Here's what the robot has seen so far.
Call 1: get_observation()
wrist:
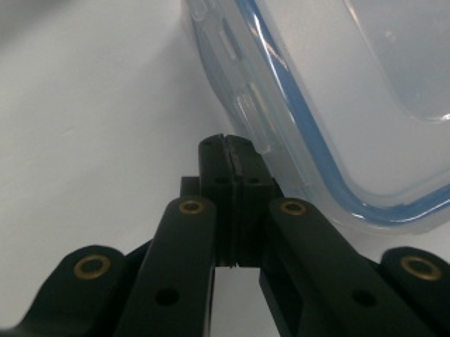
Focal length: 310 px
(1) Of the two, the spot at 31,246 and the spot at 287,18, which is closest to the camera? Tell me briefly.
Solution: The spot at 31,246 is closer to the camera.
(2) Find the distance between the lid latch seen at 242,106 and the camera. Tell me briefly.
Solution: About 13.0cm from the camera.
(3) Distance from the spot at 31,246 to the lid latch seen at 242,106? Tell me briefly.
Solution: About 10.5cm.
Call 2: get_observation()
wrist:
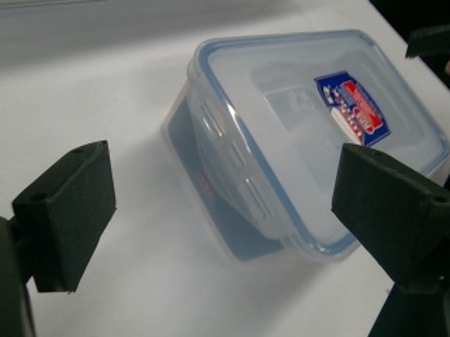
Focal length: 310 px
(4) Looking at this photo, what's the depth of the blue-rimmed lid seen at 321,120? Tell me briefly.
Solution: The camera is 17.3cm from the blue-rimmed lid seen at 321,120.
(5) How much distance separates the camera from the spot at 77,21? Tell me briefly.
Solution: That's 20.5cm.
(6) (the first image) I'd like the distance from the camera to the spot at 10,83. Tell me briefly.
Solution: Approximately 12.7cm.
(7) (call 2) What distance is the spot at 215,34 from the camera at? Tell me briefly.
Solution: About 27.6cm from the camera.
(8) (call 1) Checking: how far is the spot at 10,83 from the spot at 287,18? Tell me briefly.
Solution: They're about 13.3cm apart.
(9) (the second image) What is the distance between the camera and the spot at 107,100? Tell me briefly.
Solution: Around 19.0cm.
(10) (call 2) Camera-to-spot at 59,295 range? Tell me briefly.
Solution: 13.3cm or so.
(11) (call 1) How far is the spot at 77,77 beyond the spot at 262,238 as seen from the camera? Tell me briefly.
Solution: 4.7cm more distance.
